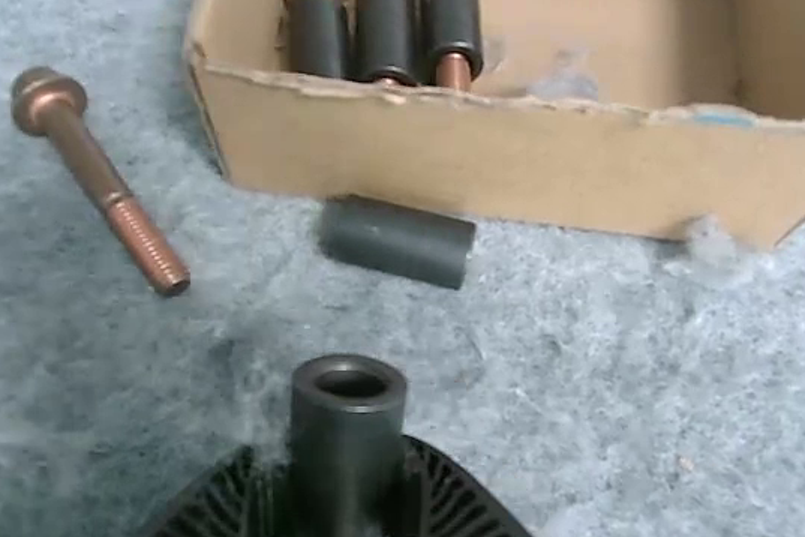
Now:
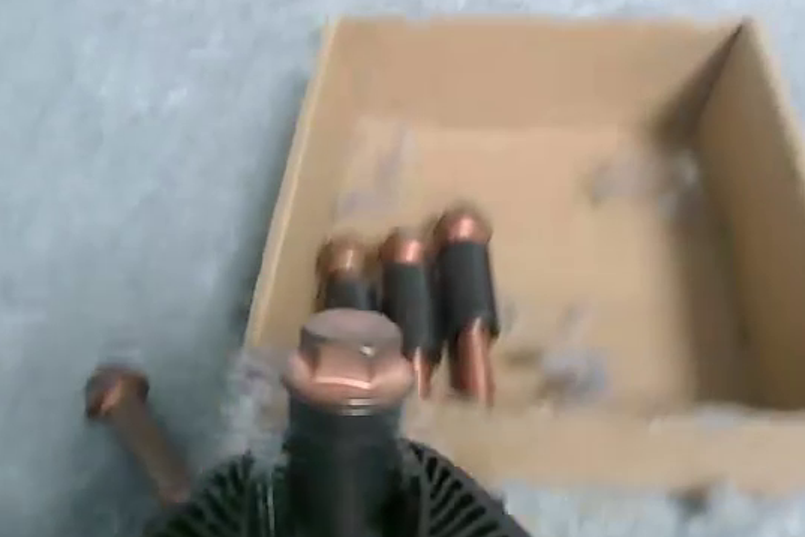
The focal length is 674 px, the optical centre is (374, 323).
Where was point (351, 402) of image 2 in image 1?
moved
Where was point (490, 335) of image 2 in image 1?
[471, 70]
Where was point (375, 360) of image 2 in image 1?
moved
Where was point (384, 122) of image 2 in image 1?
out of view
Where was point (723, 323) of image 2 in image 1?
[721, 75]
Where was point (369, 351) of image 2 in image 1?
moved
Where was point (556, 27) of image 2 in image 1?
out of view
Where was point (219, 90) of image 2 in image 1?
out of view
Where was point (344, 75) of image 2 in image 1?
out of view
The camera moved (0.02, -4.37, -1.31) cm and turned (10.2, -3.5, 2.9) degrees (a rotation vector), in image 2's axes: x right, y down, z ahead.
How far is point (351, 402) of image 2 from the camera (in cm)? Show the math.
Same point in image 1: it moved, so can't triangulate
Depth ~ 10.0 cm
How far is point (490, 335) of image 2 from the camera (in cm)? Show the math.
Same point in image 1: (471, 70)
Lens distortion: small
Without the rotation = (471, 70) rotated by (-10.2, 3.5, -2.9) degrees = (498, 192)
Shift in y = 192 - 335 = -143 px
Pixels from centre = 192 - 323 = -131 px
Depth = (focal length * move down - pixels from centre * move ahead) / shift = (674 * (-4.37) - (-131) * (-1.31)) / (-143) = (-2945.38 - 171.61) / (-143) = -3116.99 / (-143) = 21.8 cm
